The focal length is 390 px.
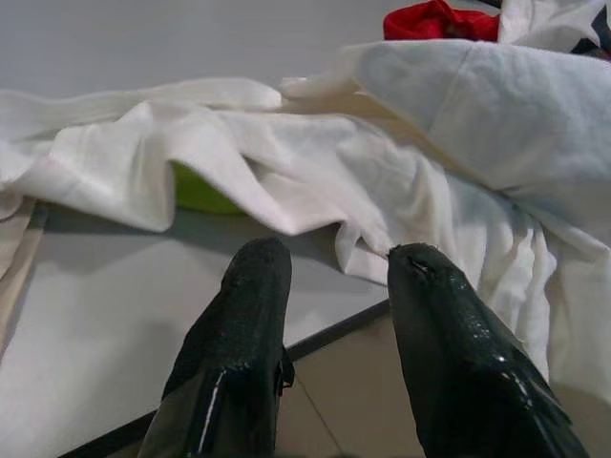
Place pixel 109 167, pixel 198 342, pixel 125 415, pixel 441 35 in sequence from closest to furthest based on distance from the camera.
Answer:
pixel 198 342
pixel 125 415
pixel 109 167
pixel 441 35

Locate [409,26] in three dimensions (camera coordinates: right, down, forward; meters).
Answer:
(0.120, -0.250, 0.447)

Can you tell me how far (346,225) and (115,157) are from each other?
0.120 metres

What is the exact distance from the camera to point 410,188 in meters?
0.202

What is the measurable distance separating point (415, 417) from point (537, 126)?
0.516 ft

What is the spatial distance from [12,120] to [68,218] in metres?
0.053

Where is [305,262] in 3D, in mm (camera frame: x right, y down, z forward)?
(-2, 14, 196)

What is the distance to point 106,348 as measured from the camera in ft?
0.482

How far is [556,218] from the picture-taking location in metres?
0.204

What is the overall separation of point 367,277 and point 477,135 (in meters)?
0.090

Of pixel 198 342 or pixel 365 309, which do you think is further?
pixel 365 309

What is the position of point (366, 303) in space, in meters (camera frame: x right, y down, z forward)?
(0.029, 0.034, 0.189)

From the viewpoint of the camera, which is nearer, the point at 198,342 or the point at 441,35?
the point at 198,342

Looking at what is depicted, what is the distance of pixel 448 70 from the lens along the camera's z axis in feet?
0.591

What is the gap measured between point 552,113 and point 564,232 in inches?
2.65

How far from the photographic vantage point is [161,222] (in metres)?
0.185

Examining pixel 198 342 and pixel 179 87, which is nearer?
pixel 198 342

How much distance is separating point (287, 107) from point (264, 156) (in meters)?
0.047

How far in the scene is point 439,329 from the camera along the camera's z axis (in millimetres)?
66

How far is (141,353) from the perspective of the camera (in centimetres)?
14.8

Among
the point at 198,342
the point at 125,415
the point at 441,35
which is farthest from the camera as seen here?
the point at 441,35

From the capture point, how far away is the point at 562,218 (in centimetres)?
20.4

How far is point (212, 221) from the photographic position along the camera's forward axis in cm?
19.6
